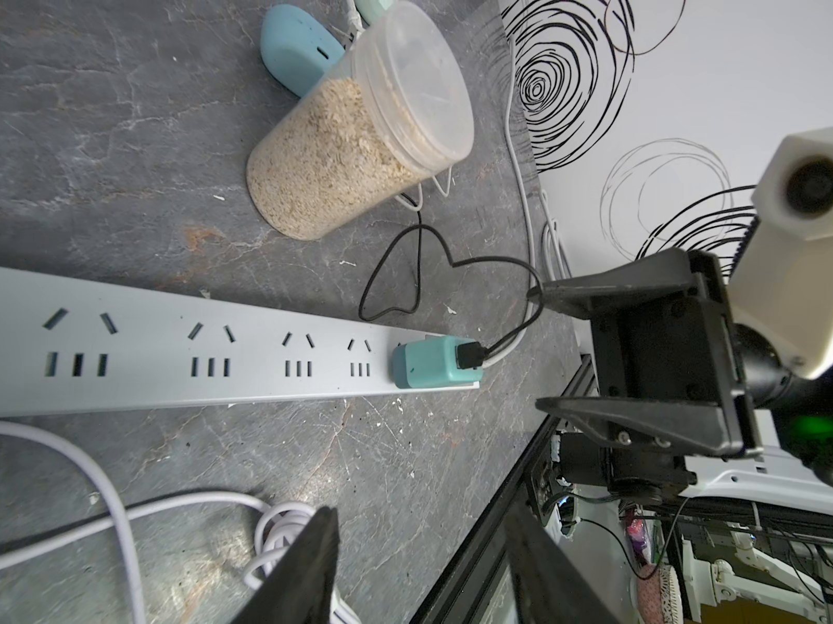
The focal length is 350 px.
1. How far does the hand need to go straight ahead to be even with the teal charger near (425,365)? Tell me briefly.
Looking down the gripper's axis, the fingertips are behind the teal charger near (425,365) by 0.125m.
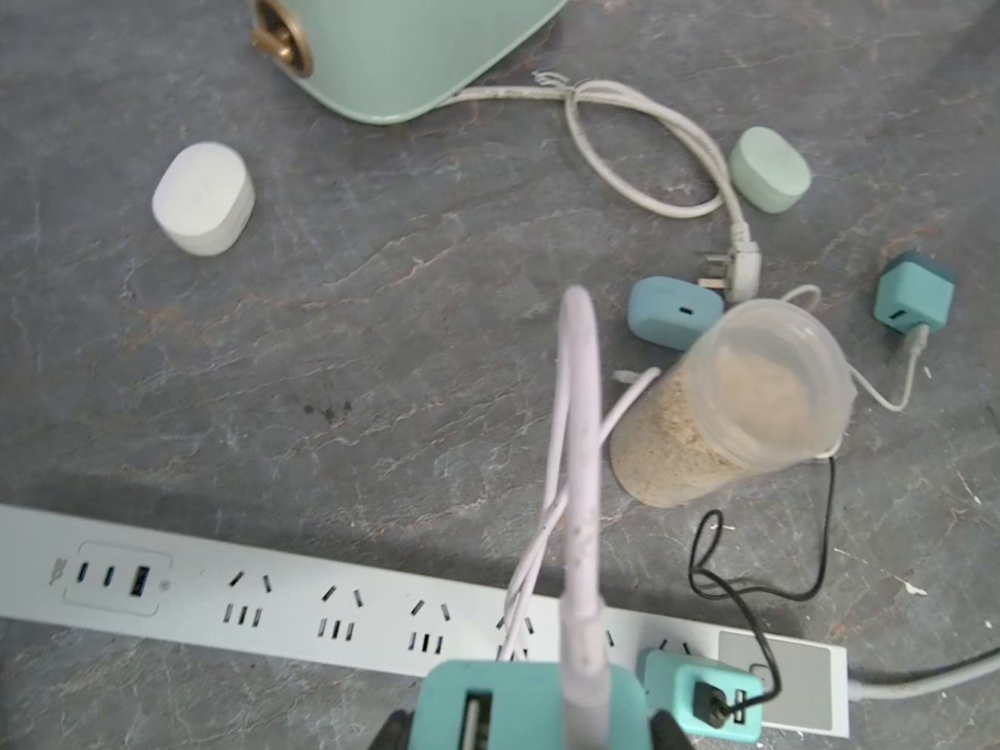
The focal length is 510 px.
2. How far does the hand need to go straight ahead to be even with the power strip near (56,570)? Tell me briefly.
Looking down the gripper's axis, the fingertips are behind the power strip near (56,570) by 0.114m.
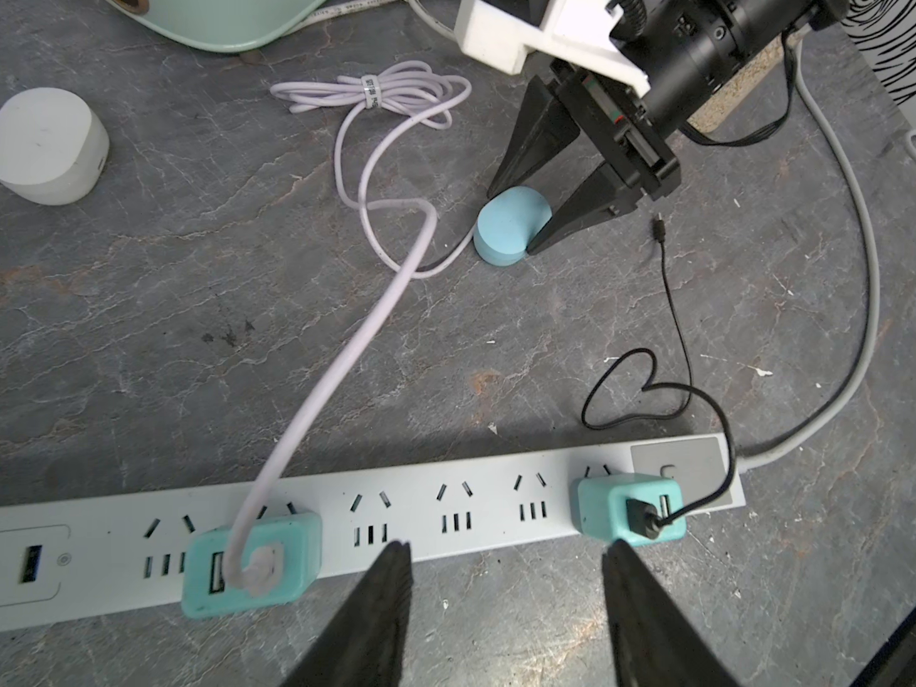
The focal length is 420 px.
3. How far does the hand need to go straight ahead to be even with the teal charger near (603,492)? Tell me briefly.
Looking down the gripper's axis, the fingertips are behind the teal charger near (603,492) by 0.082m.
